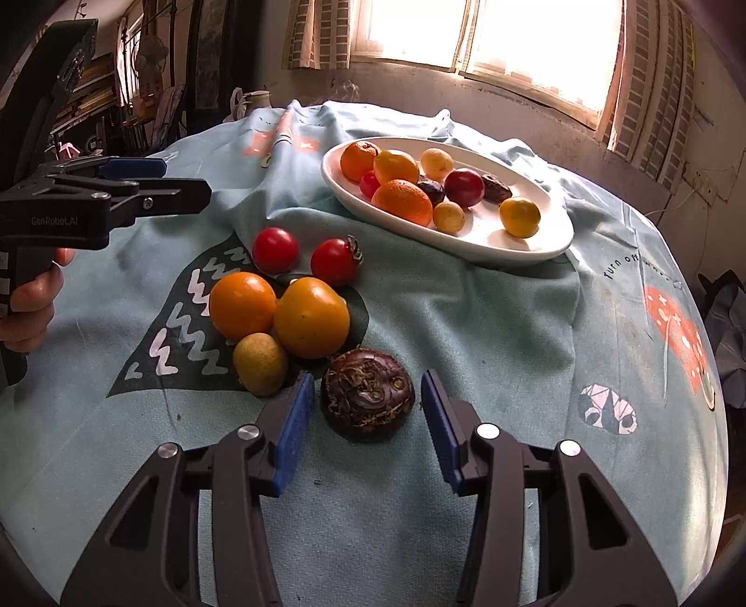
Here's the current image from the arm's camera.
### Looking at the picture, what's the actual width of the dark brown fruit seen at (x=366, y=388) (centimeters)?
about 4.1 centimeters

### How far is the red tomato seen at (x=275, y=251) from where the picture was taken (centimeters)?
about 17.2 centimeters

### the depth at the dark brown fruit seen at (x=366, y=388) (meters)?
about 0.117 meters

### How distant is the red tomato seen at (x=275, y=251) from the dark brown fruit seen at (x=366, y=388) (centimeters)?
about 10.5 centimeters

